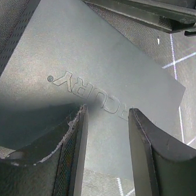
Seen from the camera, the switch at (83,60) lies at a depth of 14.9 cm.
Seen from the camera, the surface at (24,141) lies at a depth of 13.4 cm.
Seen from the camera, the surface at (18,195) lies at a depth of 5.0 cm.
